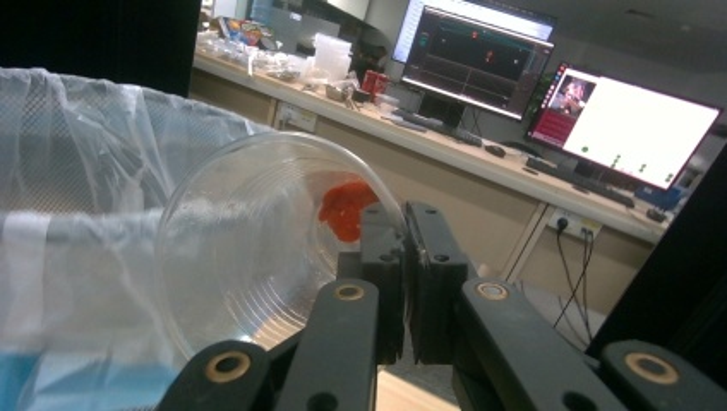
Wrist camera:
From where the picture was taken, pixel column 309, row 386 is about 0.05 m away.
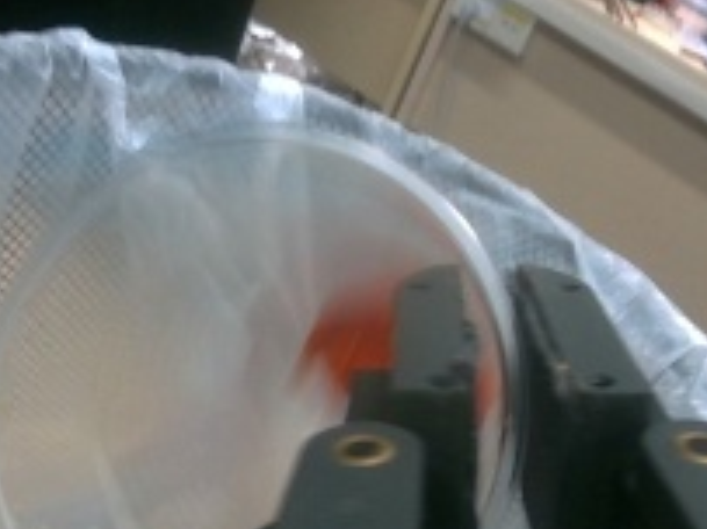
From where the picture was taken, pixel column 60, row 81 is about 0.20 m away.
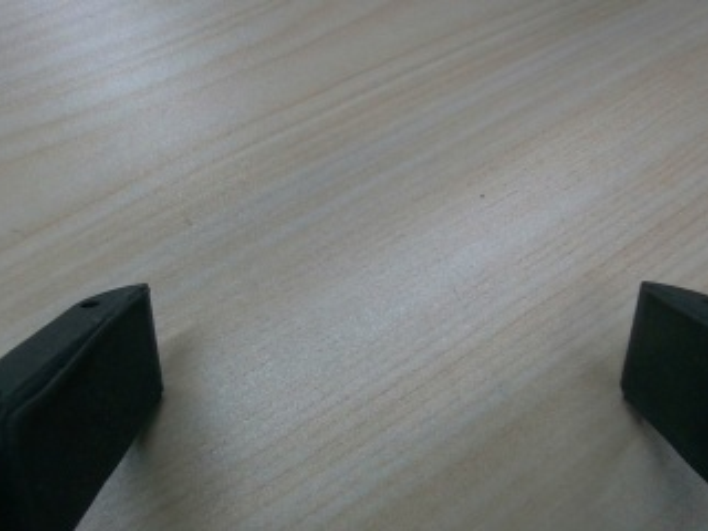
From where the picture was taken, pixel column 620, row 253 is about 0.11 m away.
